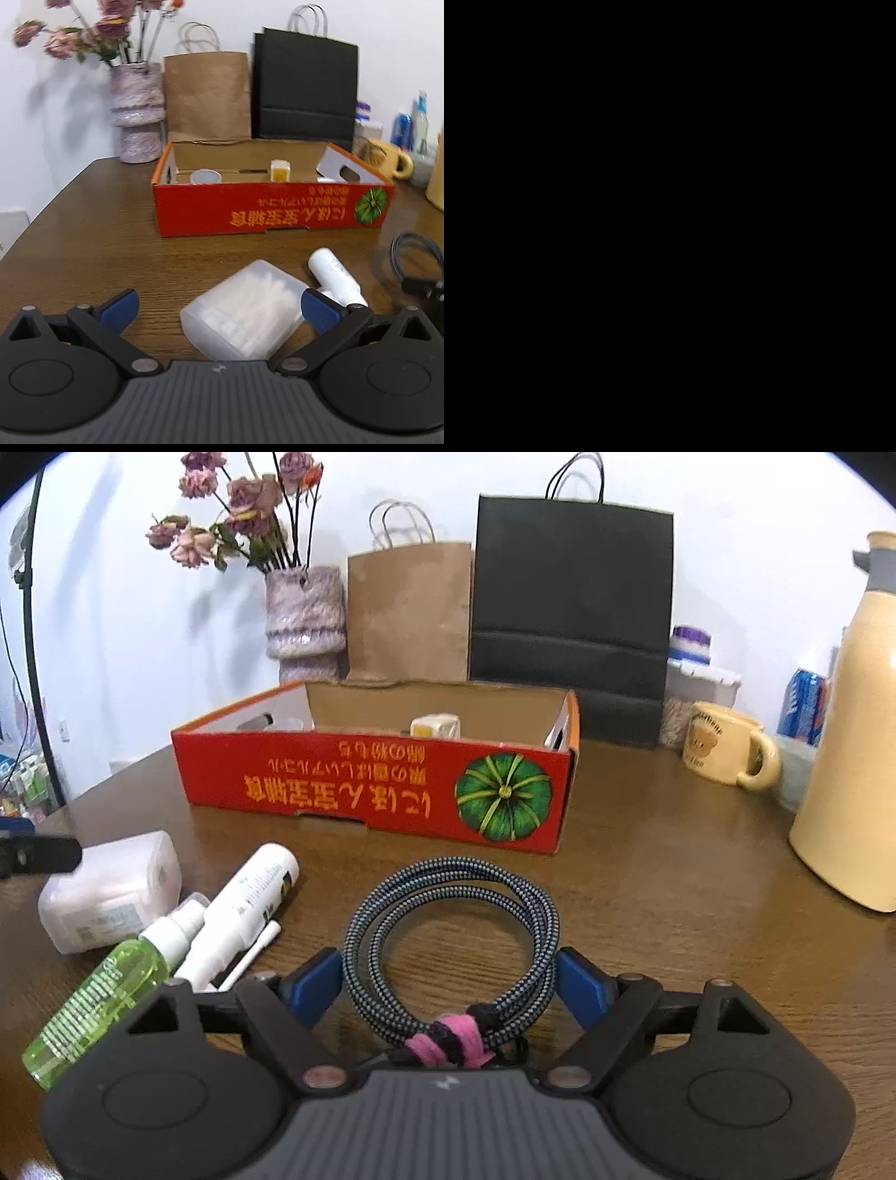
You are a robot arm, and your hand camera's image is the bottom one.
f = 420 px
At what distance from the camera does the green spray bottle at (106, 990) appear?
0.120 m
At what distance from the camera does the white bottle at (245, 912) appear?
0.177 m
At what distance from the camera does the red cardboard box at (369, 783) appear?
0.268 m
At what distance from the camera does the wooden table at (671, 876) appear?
0.248 m
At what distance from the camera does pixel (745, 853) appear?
0.274 m
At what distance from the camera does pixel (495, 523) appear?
0.397 m
